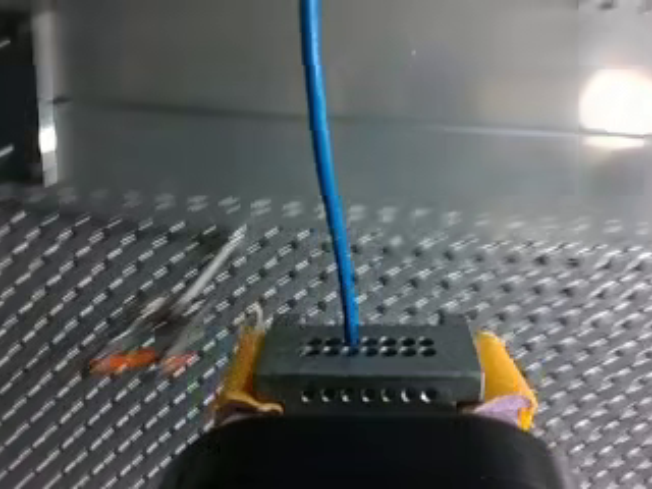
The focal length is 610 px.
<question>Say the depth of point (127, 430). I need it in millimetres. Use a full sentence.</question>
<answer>Looking through the camera, point (127, 430) is about 439 mm away.</answer>
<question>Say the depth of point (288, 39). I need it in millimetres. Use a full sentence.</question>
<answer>Looking through the camera, point (288, 39) is about 358 mm away.</answer>
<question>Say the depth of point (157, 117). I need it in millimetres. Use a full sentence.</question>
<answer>Looking through the camera, point (157, 117) is about 376 mm away.</answer>
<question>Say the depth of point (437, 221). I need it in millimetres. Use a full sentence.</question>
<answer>Looking through the camera, point (437, 221) is about 382 mm away.</answer>
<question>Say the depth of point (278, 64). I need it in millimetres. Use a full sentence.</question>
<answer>Looking through the camera, point (278, 64) is about 362 mm away.</answer>
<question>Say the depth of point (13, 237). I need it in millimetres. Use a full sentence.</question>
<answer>Looking through the camera, point (13, 237) is about 404 mm away.</answer>
